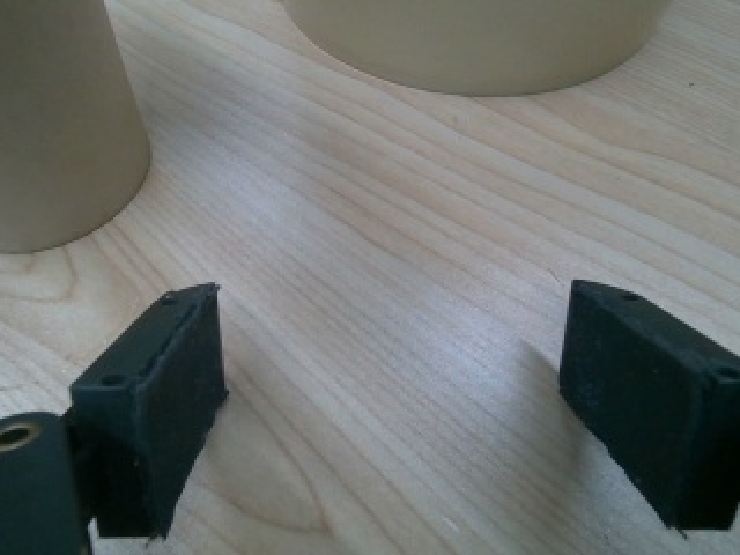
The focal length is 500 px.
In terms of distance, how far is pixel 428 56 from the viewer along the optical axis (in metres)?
0.139

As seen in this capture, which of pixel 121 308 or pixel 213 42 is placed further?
pixel 213 42

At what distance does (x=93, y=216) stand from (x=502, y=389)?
0.102 meters

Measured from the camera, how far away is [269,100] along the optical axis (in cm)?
14.5

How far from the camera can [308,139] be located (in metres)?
0.138

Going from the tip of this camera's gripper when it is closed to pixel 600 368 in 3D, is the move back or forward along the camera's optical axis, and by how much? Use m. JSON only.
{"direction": "back", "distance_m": 0.031}

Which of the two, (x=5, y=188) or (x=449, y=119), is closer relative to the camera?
(x=5, y=188)

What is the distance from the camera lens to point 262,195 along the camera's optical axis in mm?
128

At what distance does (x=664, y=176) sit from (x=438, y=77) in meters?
0.067

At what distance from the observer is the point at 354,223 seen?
124 millimetres

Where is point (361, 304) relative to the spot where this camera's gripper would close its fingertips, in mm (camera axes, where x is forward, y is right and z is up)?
(0, -6, 3)

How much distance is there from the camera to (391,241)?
0.400 ft

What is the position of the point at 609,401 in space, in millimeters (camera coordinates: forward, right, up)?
(79, 37, -19)

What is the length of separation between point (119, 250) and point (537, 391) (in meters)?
0.100

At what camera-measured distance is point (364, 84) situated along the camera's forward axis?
5.90 inches

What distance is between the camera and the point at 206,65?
0.152m

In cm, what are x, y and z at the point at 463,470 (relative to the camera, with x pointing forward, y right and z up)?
(9.6, 1.8, -3.7)

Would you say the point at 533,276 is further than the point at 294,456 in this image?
Yes

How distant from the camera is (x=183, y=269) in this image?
0.116 meters

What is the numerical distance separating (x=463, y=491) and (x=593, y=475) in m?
0.025

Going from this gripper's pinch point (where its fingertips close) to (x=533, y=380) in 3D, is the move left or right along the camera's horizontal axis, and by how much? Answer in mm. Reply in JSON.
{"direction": "right", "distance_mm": 30}

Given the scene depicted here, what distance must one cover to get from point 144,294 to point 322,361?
4.4 cm

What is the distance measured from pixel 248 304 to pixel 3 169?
5.5cm

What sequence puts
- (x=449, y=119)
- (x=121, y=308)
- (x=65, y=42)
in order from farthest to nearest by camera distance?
(x=449, y=119) > (x=121, y=308) > (x=65, y=42)

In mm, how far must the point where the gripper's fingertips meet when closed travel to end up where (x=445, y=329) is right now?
12

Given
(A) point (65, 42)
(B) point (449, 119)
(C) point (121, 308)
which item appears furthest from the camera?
(B) point (449, 119)

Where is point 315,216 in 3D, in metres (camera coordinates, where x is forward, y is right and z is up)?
(0.125, -0.014, 0.015)
